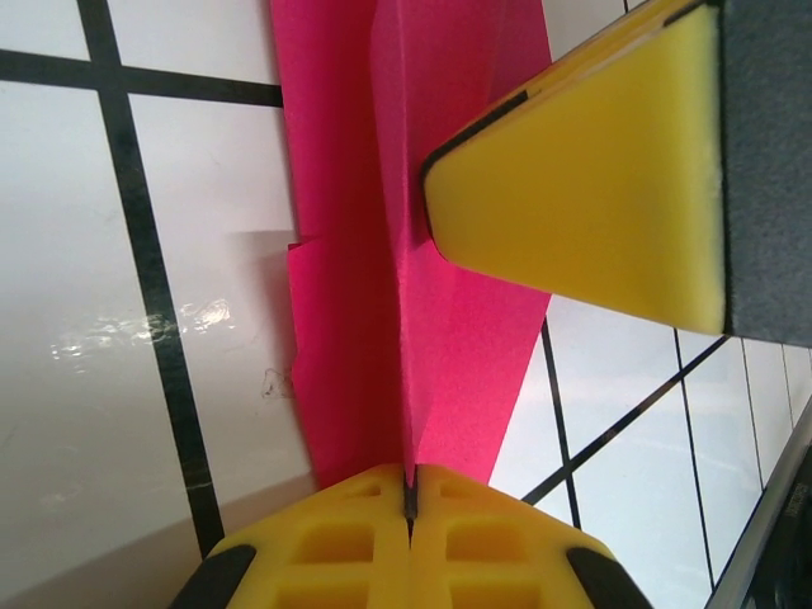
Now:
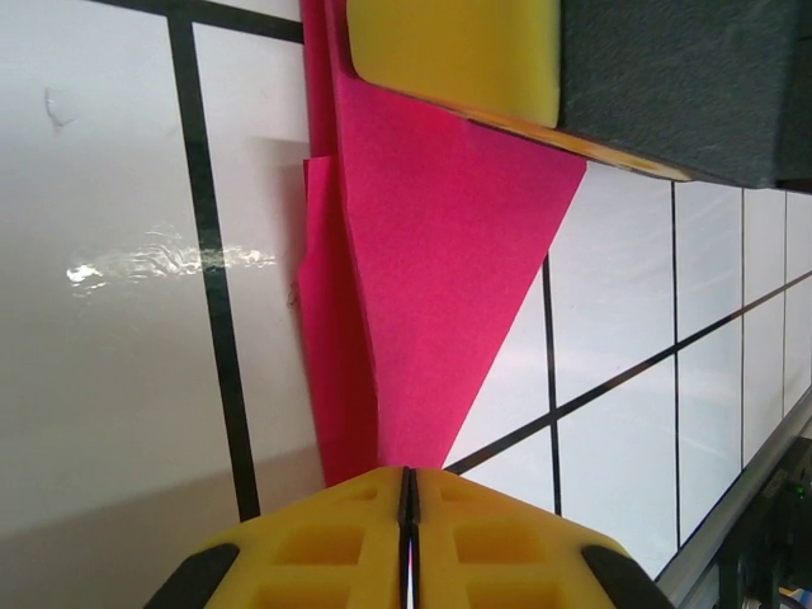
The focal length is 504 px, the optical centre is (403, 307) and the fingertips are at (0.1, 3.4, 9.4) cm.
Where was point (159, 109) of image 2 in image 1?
[94, 194]
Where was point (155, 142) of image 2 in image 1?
[90, 228]
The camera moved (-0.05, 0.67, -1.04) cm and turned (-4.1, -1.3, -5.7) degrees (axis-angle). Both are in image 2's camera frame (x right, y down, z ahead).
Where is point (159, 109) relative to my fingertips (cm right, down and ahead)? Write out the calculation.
In image 1: (94, 194)
Lens distortion: small
Without the rotation = (94, 194) rotated by (4.1, 1.3, 5.7) degrees = (118, 127)
Disparity in x = 118 - 159 = -41 px
Pixels from centre = 118 - 403 = -285 px
Depth = (focal length × move right - pixels from centre × move ahead) / disparity = (504 × (-0.05) - (-285) × (-1.04)) / (-41) = (-25.2 - 296.4) / (-41) = -321.6 / (-41) = 7.8 cm
Right of the camera = (x - centre x) × depth / focal length = (159 - 403) × 7.8 / 504 = -3.8 cm
Down from the camera = (y - centre y) × depth / focal length = (109 - 307) × 7.8 / 504 = -3.1 cm
From the fingertips = (right, down, depth) - fingertips = (-3.8, -3.1, 7.8) - (0.1, 3.4, 9.4) = (-3.9, -6.5, -1.6) cm
Is that point where the fingertips would close? no
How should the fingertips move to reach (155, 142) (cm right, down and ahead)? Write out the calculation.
In image 1: (90, 228)
Lens distortion: small
Without the rotation = (90, 228) rotated by (4.1, 1.3, 5.7) degrees = (112, 162)
Disparity in x = 112 - 155 = -43 px
Pixels from centre = 112 - 403 = -291 px
Depth = (focal length × move right - pixels from centre × move ahead) / disparity = (504 × (-0.05) - (-291) × (-1.04)) / (-43) = (-25.2 - 302.64) / (-43) = -327.84 / (-43) = 7.6 cm
Right of the camera = (x - centre x) × depth / focal length = (155 - 403) × 7.6 / 504 = -3.7 cm
Down from the camera = (y - centre y) × depth / focal length = (142 - 307) × 7.6 / 504 = -2.5 cm
From the fingertips = (right, down, depth) - fingertips = (-3.7, -2.5, 7.6) - (0.1, 3.4, 9.4) = (-3.8, -5.9, -1.8) cm
Is that point where the fingertips would close? no
